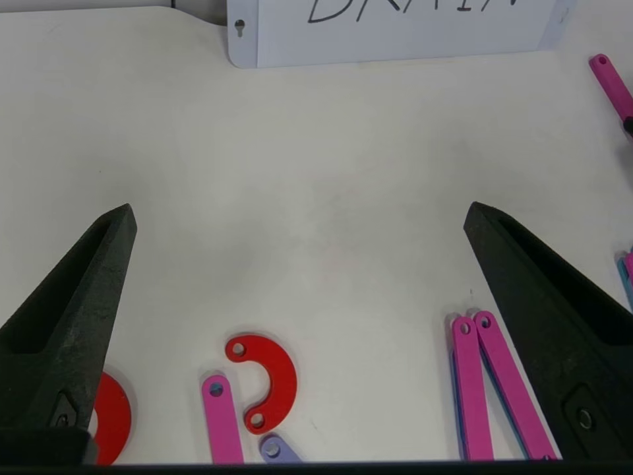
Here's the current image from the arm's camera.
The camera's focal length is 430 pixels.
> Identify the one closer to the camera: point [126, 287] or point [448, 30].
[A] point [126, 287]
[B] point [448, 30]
[A]
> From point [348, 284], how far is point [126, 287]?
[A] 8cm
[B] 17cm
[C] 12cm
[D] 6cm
[B]
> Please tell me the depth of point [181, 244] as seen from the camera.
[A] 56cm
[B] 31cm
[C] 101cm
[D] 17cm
[B]
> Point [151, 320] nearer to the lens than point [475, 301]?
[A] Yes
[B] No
[A]
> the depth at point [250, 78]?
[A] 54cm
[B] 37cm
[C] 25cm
[B]
